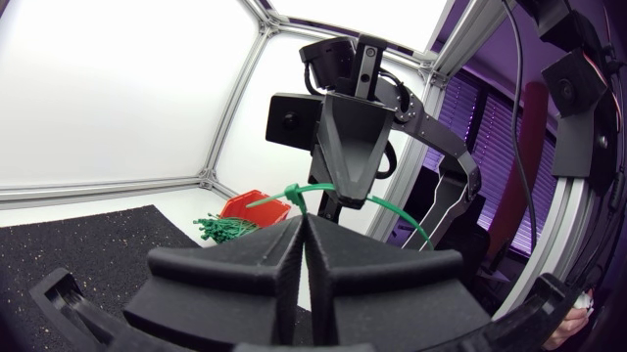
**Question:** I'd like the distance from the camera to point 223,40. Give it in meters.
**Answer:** About 0.695 meters.

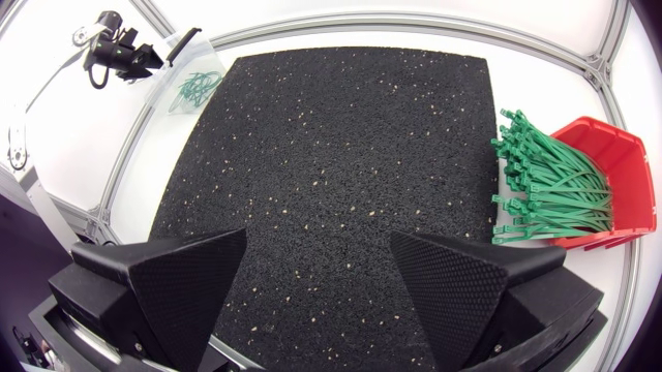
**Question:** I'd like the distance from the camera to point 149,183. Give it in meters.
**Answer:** About 0.496 meters.

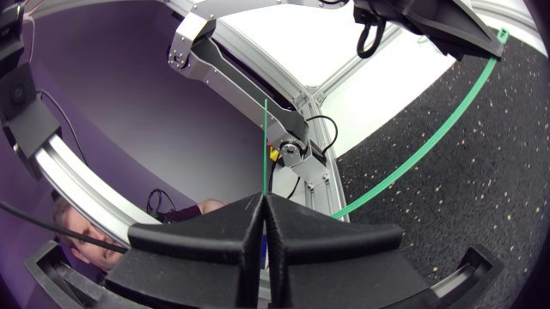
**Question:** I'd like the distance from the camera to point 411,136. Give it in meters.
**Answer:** About 0.290 meters.

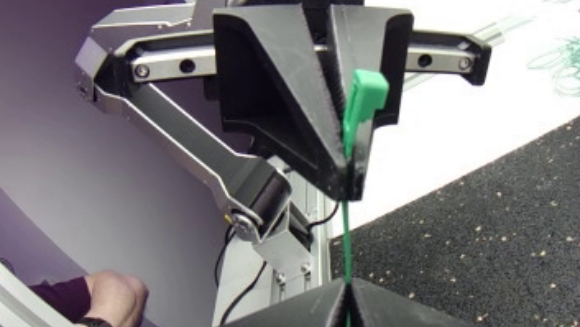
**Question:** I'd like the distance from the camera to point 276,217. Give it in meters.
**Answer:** About 0.445 meters.

